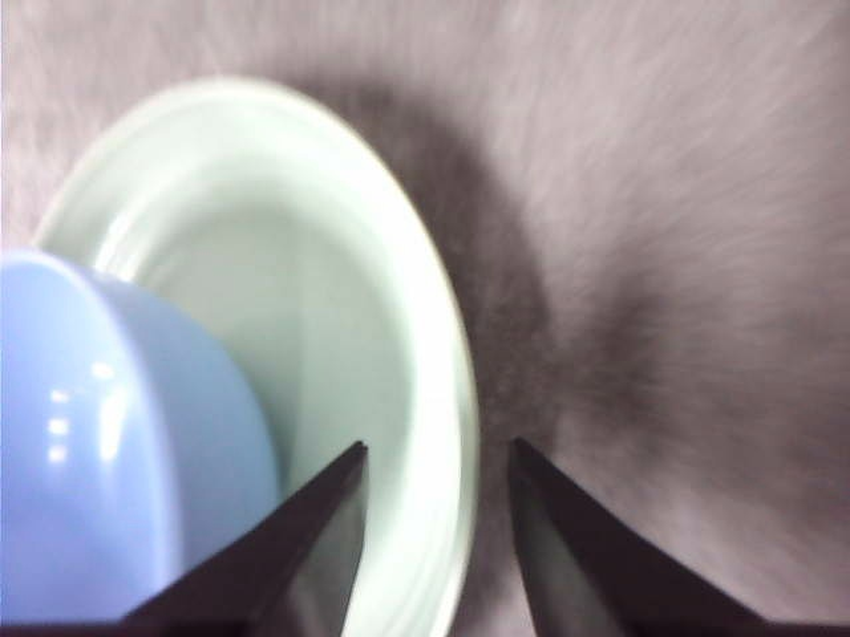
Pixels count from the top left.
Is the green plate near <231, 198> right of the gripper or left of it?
left
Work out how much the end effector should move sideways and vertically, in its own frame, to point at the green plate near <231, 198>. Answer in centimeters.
left: 7.0 centimeters, up: 3.6 centimeters
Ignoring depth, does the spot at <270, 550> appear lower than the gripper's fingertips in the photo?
yes
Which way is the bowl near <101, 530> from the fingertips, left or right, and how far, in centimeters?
left: 11.5 centimeters
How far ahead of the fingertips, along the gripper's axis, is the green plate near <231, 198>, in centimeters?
10.2 centimeters
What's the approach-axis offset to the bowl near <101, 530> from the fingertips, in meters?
0.062 meters
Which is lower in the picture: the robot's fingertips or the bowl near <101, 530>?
the bowl near <101, 530>
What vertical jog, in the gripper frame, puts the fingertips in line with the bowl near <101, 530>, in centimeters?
down: 7.1 centimeters
